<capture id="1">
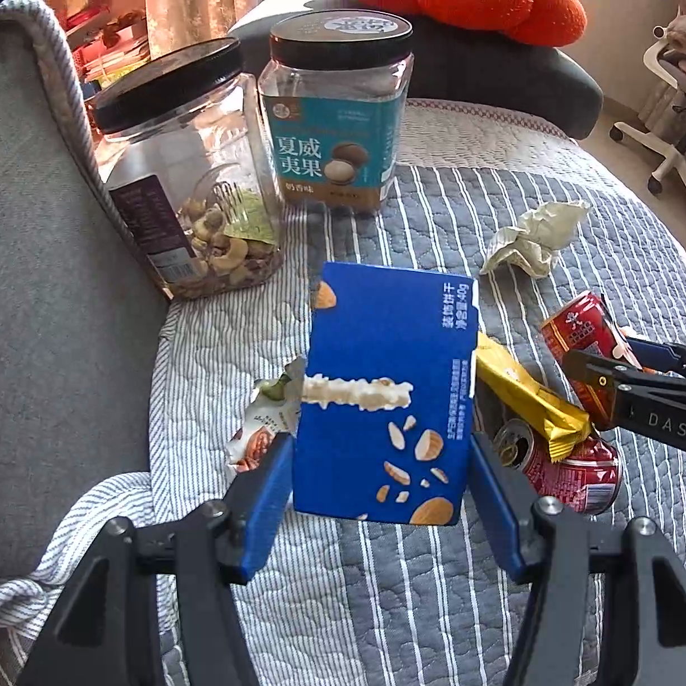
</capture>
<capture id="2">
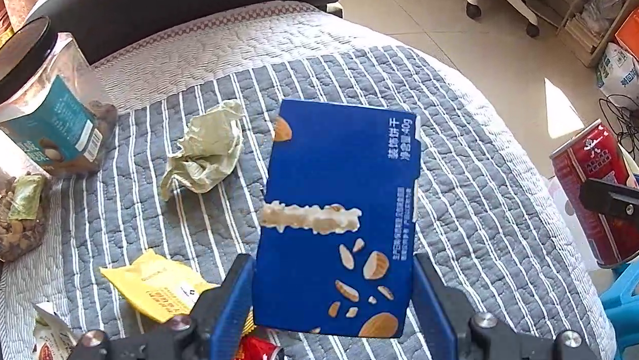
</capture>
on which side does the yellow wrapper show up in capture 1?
Right.

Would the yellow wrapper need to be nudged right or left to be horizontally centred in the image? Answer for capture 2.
Right.

